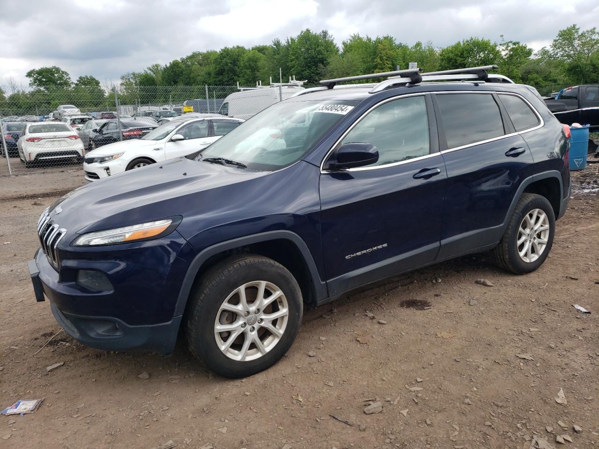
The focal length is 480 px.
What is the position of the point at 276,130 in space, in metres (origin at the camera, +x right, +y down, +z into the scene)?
(-0.19, -0.76, 3.89)

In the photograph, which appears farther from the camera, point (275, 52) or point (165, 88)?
point (275, 52)

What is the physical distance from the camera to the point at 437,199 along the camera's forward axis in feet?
12.4

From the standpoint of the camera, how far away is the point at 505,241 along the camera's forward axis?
4391 mm

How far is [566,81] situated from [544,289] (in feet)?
166

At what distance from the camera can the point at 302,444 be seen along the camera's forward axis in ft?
8.27

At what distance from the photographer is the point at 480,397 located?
284cm

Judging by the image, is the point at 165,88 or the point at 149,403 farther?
the point at 165,88

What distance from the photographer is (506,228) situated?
434 centimetres

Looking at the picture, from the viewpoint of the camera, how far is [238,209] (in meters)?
2.94

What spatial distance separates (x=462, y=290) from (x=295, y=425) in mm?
2326

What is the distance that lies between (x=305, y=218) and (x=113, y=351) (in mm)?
1671

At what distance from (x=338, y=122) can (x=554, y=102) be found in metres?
16.4

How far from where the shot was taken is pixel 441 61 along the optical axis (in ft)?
162

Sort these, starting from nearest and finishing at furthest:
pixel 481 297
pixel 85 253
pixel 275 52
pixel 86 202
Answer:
1. pixel 85 253
2. pixel 86 202
3. pixel 481 297
4. pixel 275 52

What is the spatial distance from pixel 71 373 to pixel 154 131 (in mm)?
8778

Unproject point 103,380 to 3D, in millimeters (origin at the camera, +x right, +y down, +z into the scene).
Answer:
(-1294, 1031, 3172)

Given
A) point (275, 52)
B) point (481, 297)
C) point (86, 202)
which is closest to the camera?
point (86, 202)

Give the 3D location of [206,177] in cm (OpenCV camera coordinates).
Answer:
(-64, -32, 331)

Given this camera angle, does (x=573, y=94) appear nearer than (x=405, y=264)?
No

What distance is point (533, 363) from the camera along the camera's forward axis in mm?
3168

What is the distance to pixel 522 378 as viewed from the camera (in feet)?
9.86

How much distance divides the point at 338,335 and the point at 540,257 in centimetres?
236
